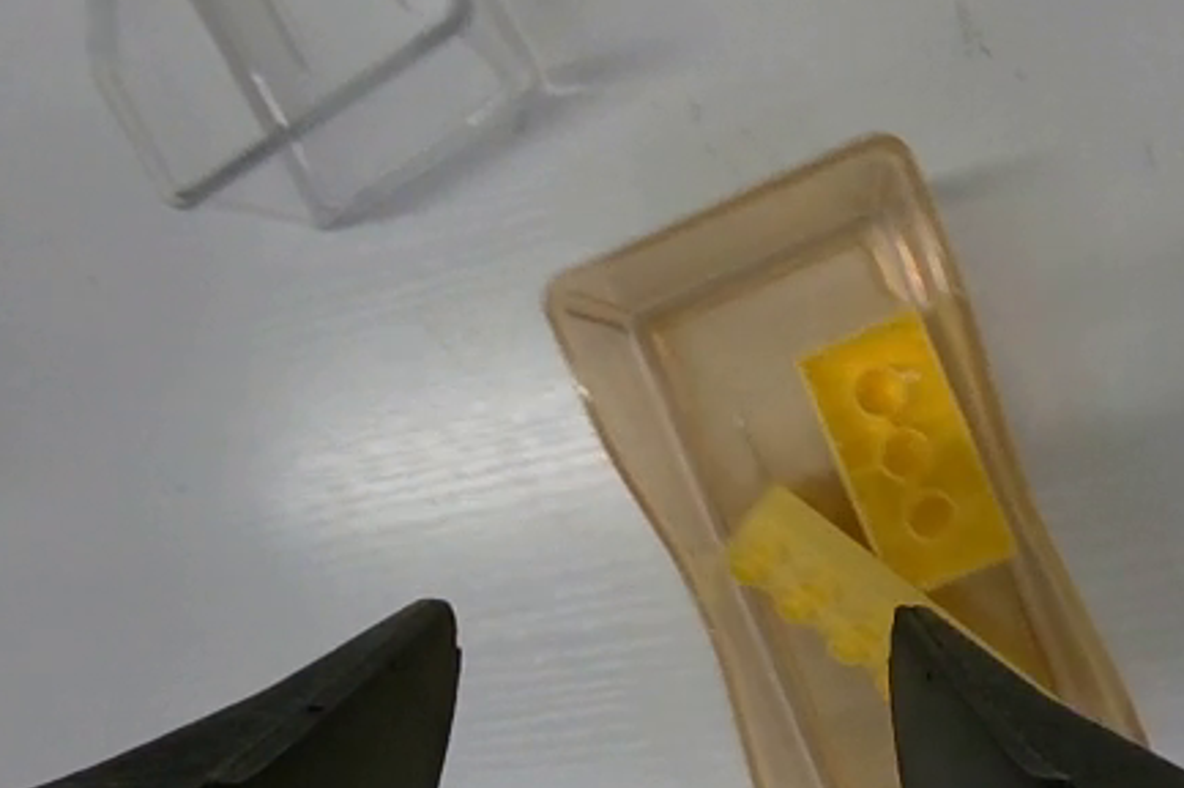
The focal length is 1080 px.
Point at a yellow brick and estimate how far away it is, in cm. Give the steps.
Location: (890, 414)
Edges: (858, 335), (957, 579)
Size in pixels = sqrt((957 - 858)**2 + (579 - 335)**2) = 263 px
Actual size ~ 6.2 cm
Distance from the camera = focal length * actual size / size in pixels = 1080 * 6.2 / 263 = 25.5 cm
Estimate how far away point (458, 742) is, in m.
0.30
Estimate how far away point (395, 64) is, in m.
0.28
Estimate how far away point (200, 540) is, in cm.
30.5
